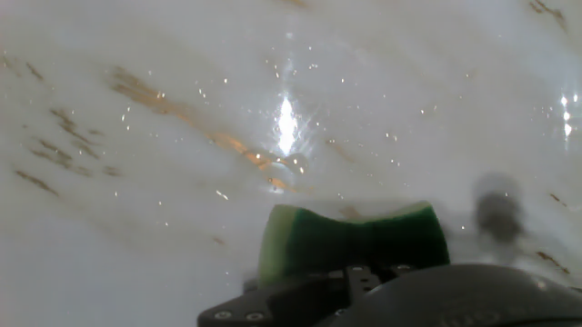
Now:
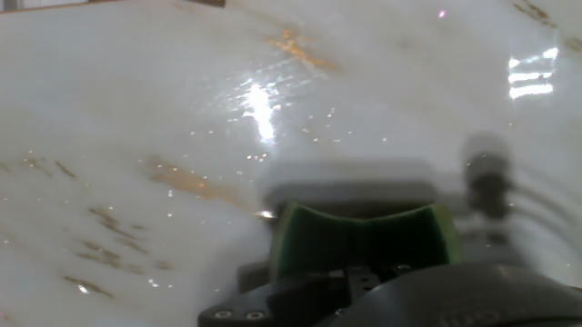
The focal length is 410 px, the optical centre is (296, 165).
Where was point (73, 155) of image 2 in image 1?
[43, 58]
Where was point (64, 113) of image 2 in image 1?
[42, 19]
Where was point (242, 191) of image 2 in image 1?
[197, 111]
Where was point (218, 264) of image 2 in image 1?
[165, 178]
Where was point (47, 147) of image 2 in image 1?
[22, 48]
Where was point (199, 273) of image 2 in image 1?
[146, 185]
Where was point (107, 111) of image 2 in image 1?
[81, 21]
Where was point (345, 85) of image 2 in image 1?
[306, 24]
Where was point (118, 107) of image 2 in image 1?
[92, 19]
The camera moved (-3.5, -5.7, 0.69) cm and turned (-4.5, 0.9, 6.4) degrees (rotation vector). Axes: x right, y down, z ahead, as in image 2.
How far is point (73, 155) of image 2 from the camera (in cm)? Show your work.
In image 1: (43, 58)
Lens distortion: small
Corrected for the turn = (43, 58) rotated by (4.5, -0.9, -6.4) degrees = (16, 52)
Disparity in y = 52 - 155 = -103 px
Pixels from centre = 52 - 165 = -113 px
Depth = (focal length × move down - pixels from centre × move ahead) / disparity = (410 × (-5.7) - (-113) × 0.69) / (-103) = (-2337 - (-77.97)) / (-103) = -2259.03 / (-103) = 21.9 cm
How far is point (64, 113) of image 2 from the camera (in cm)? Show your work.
In image 1: (42, 19)
Lens distortion: small
Corrected for the turn = (42, 19) rotated by (4.5, -0.9, -6.4) degrees = (8, 11)
Disparity in y = 11 - 113 = -102 px
Pixels from centre = 11 - 165 = -154 px
Depth = (focal length × move down - pixels from centre × move ahead) / disparity = (410 × (-5.7) - (-154) × 0.69) / (-102) = (-2337 - (-106.26)) / (-102) = -2230.74 / (-102) = 21.9 cm
